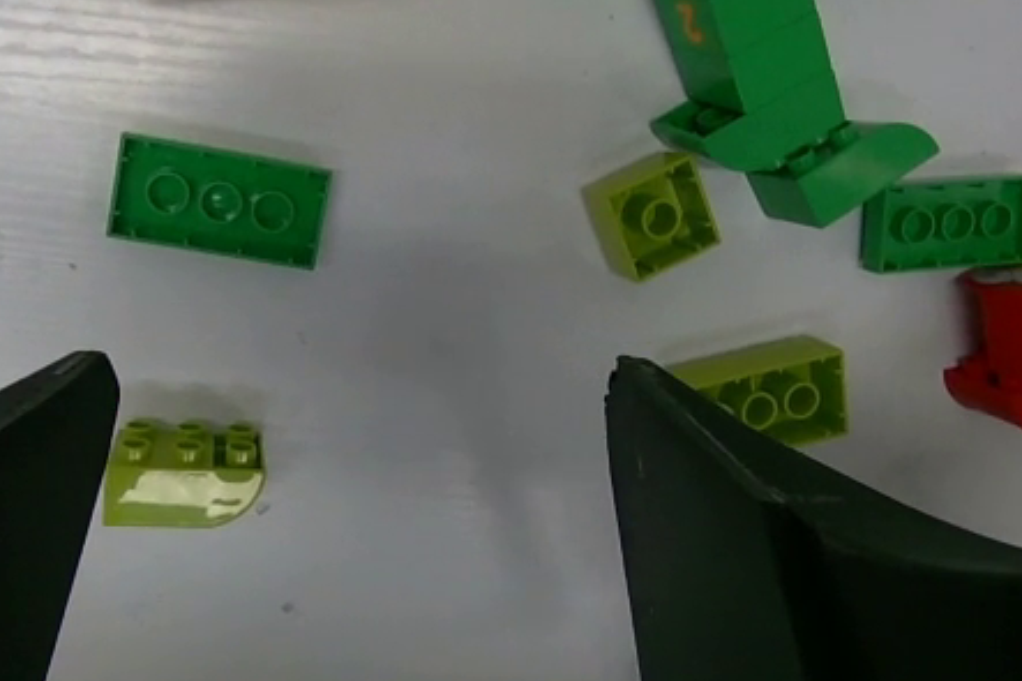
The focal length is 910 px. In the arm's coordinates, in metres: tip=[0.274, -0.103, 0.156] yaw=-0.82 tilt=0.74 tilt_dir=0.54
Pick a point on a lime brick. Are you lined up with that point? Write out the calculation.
Lime brick: pixel (651, 220)
Going straight down, the gripper lands at: (276, 258)
Offset right in the picture ≈ 0.124 m
Offset up in the picture ≈ 0.011 m
Picture right, in the arm's axes = (cos(yaw), sin(yaw)) = (cos(-0.82), sin(-0.82)) = (0.682, -0.731)
Picture up, in the arm's axes = (-sin(yaw), cos(yaw)) = (0.731, 0.682)
Move = offset right × picture right + offset up × picture up = 0.124 × (0.682, -0.731) + 0.011 × (0.731, 0.682) = (0.093, -0.083) m
New position = tip + move = (0.274, -0.103) + (0.093, -0.083) = (0.367, -0.186) m
Length of the move = √(0.093² + (-0.083)²) = 0.125 m
Lined up (within 0.02 m)? 0.125 ≥ 0.02, so no
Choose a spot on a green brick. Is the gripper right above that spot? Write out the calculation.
Green brick: pixel (185, 197)
Going straight down, the gripper lands at: (276, 258)
Offset right in the picture ≈ -0.027 m
Offset up in the picture ≈ 0.020 m
Picture right, in the arm's axes = (cos(yaw), sin(yaw)) = (cos(-0.82), sin(-0.82)) = (0.682, -0.731)
Picture up, in the arm's axes = (-sin(yaw), cos(yaw)) = (0.731, 0.682)
Move = offset right × picture right + offset up × picture up = -0.027 × (0.682, -0.731) + 0.020 × (0.731, 0.682) = (-0.004, 0.033) m
New position = tip + move = (0.274, -0.103) + (-0.004, 0.033) = (0.270, -0.070) m
Length of the move = √((-0.004)² + 0.033²) = 0.033 m
Lined up (within 0.02 m)? 0.033 ≥ 0.02, so no
